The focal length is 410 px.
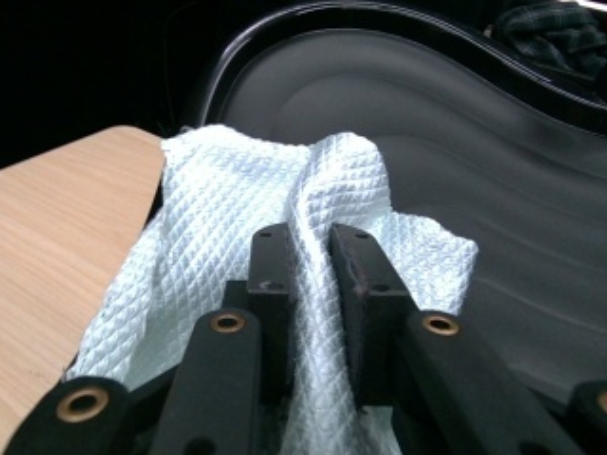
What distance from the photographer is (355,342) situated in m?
0.077

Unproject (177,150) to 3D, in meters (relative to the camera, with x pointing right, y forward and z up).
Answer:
(-0.042, 0.133, 0.025)

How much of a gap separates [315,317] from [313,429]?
0.021 meters

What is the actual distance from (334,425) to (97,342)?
5.6 centimetres

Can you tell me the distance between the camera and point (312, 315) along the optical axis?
3.33 inches

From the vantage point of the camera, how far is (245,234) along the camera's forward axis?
0.386 feet

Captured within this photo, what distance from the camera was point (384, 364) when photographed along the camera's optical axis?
76 mm

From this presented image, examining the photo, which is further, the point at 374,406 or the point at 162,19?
the point at 162,19

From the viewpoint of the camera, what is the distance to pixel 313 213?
0.344 feet

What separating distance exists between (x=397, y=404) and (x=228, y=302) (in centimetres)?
3.5

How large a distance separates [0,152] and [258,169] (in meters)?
1.078

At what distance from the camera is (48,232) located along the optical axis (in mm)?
343

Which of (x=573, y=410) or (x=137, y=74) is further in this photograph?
(x=137, y=74)

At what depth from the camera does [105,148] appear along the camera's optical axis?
0.474 meters

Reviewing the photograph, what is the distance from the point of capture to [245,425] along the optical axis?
0.049m

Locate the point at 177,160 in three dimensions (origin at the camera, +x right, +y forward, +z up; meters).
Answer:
(-0.041, 0.130, 0.022)

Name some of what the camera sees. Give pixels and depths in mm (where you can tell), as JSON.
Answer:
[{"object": "wavy tray", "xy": [532, 190]}, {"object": "waffle-textured cloth", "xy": [247, 207], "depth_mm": 124}]

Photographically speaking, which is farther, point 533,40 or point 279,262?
point 533,40
